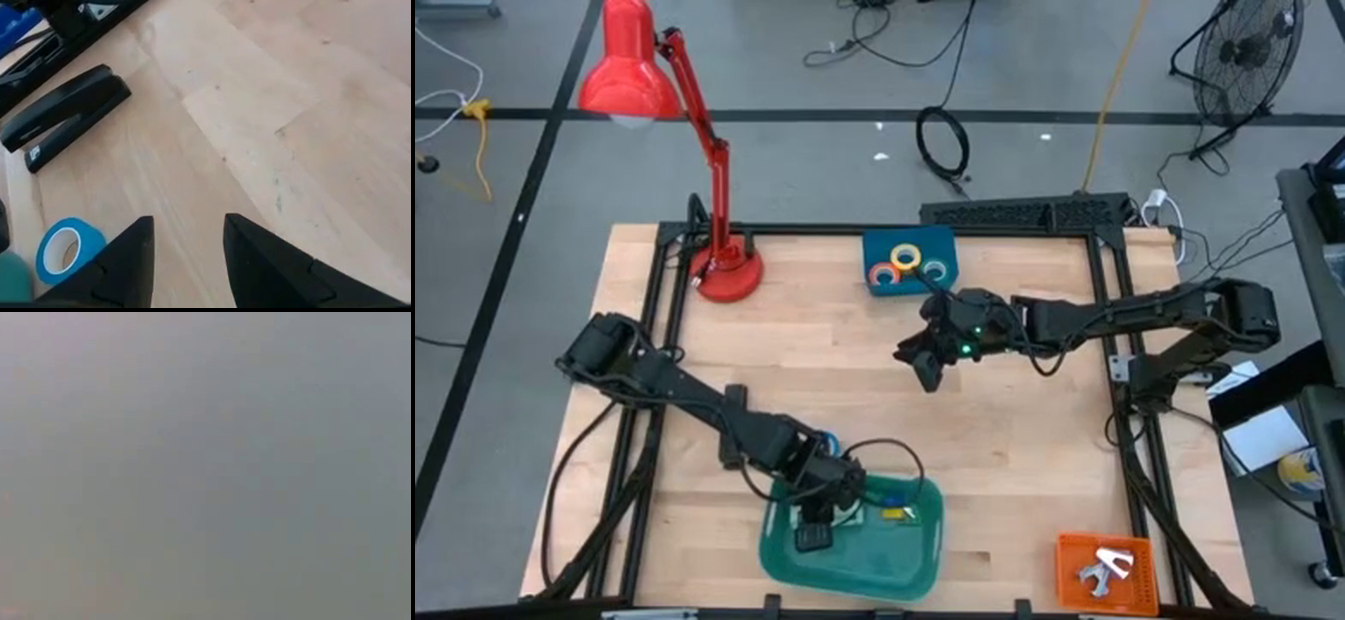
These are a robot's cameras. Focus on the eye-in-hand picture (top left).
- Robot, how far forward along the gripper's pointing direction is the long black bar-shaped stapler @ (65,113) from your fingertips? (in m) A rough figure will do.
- Close to 0.30 m.
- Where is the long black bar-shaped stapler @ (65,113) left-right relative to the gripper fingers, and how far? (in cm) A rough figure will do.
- Maybe 11 cm left.
